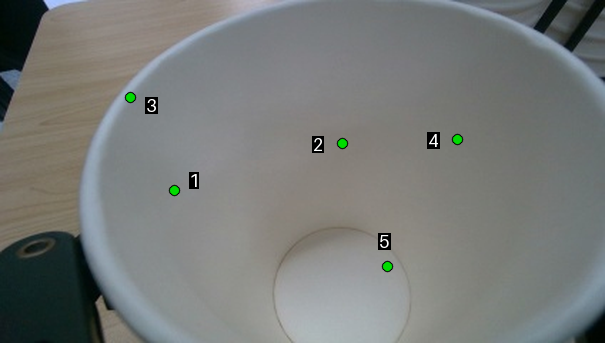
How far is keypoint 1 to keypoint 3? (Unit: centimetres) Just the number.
2.7
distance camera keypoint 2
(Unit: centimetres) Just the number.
12.3
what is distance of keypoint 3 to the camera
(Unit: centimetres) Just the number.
7.9
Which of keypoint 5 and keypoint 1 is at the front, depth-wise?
keypoint 1
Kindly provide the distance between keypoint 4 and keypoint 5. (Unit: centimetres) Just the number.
6.8
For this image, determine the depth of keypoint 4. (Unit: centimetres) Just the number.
9.8
